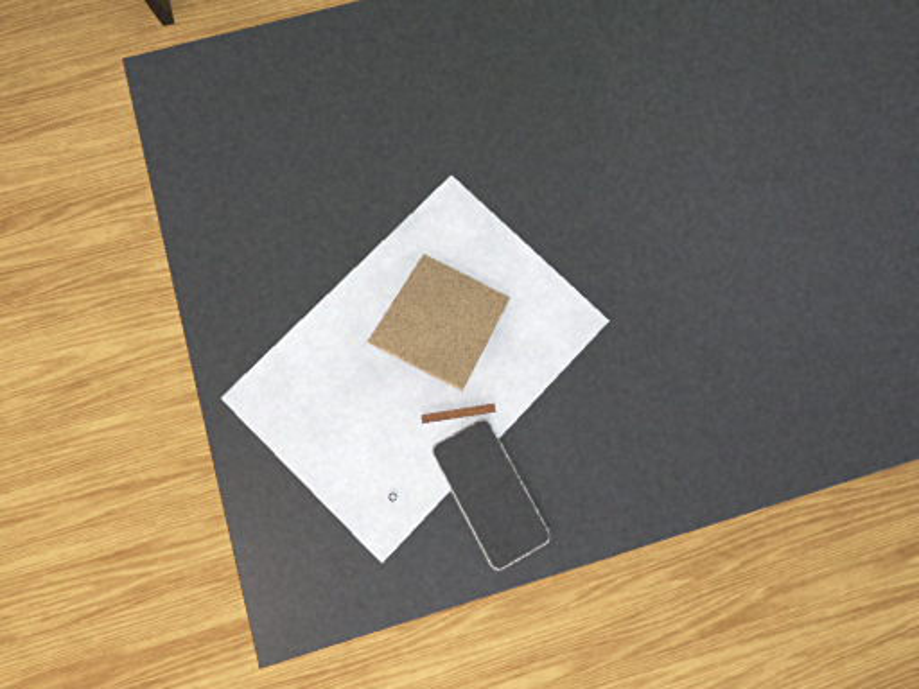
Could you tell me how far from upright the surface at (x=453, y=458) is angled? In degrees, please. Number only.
90
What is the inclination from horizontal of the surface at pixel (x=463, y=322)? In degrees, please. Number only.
19
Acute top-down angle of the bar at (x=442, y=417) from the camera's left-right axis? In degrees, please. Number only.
9
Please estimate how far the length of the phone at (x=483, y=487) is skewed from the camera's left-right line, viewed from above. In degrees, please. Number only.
62
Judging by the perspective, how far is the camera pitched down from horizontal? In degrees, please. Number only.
82
